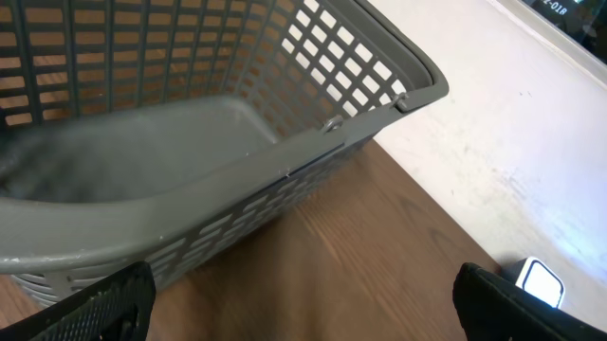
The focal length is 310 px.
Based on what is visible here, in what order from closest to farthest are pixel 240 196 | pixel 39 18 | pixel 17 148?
pixel 240 196, pixel 39 18, pixel 17 148

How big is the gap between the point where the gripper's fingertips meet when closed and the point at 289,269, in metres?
0.34

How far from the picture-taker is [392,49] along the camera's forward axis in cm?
37.4

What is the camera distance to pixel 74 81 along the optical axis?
1.099 feet

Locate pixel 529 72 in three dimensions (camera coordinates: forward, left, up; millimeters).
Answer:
(543, -399, 176)

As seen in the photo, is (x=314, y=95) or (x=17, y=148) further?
(x=314, y=95)

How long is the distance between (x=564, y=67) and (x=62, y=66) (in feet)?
2.36

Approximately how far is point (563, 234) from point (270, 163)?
688 millimetres

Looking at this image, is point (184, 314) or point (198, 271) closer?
point (184, 314)

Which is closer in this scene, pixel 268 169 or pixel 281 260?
pixel 268 169

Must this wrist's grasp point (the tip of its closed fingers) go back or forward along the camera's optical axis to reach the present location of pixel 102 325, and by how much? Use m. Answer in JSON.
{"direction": "back", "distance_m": 0.023}

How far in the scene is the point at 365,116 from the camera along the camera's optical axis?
20.3 centimetres

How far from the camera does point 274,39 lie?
457 millimetres

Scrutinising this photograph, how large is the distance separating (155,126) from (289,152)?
0.34m

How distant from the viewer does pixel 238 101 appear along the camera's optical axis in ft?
1.72

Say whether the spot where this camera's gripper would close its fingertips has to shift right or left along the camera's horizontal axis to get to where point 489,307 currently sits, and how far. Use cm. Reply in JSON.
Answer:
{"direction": "right", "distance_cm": 4.8}

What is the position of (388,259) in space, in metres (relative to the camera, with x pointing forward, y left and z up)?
(0.524, -0.141, -0.150)

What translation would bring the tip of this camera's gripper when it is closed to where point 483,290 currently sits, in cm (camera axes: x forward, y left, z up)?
(-1.4, -4.8, 0.2)

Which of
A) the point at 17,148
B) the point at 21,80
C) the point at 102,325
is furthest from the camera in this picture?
the point at 17,148

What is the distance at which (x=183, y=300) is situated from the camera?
33.7cm

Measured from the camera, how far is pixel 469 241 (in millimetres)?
675

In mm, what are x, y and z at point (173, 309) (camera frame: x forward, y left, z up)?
(327, 142, -148)

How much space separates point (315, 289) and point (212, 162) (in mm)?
227

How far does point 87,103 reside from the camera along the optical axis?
0.37 m

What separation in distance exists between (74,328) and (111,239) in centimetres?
2.6

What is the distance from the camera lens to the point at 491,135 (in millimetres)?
608

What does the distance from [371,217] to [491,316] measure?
49.9 cm
